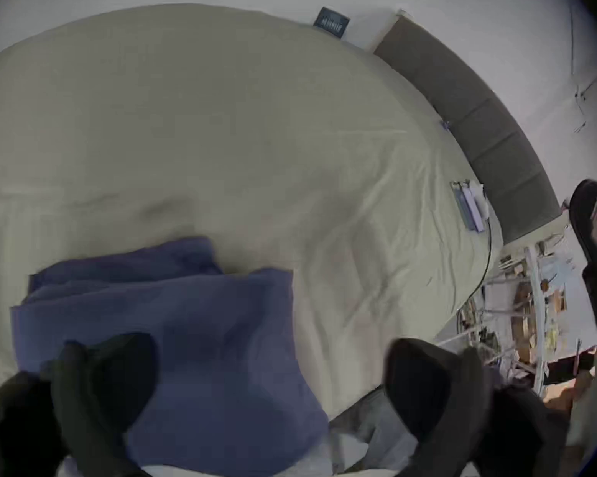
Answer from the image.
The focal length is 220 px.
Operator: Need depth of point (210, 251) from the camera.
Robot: 6.1 inches
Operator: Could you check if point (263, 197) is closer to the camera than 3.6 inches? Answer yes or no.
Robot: No
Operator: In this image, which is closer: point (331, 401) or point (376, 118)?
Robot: Point (331, 401)
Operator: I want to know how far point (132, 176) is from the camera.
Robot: 5.5 inches
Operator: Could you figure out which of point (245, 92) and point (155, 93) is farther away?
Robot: Point (245, 92)
